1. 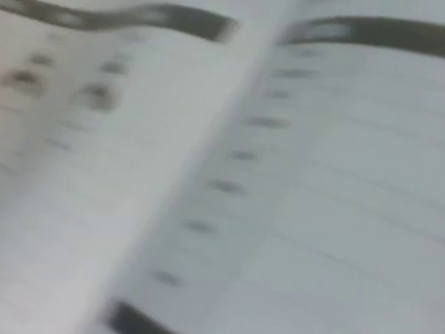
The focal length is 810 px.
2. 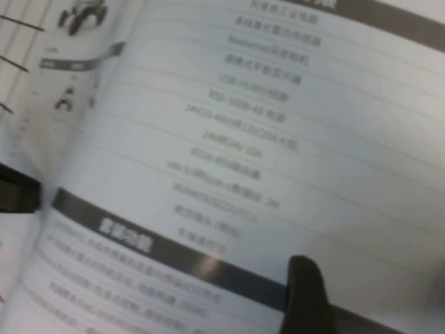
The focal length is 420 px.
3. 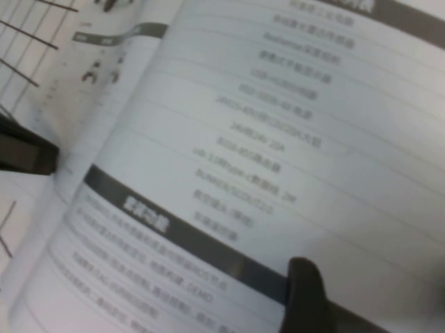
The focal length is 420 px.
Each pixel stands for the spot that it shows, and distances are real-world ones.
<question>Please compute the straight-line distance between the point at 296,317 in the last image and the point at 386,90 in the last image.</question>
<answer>About 10.5 centimeters, straight-line.</answer>
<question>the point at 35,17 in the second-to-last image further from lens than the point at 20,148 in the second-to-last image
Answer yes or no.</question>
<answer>Yes</answer>
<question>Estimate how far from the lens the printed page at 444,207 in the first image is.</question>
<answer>About 19.1 centimeters.</answer>
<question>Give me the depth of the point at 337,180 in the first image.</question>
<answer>It's 21.0 centimeters away.</answer>
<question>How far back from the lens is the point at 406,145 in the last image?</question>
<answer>About 15.0 centimeters from the camera.</answer>
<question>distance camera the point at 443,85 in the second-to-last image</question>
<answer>Looks like 14.2 centimeters.</answer>
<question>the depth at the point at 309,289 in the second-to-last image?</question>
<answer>Maybe 9.6 centimeters.</answer>
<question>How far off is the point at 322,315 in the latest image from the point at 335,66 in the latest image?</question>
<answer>Roughly 11.0 centimeters.</answer>
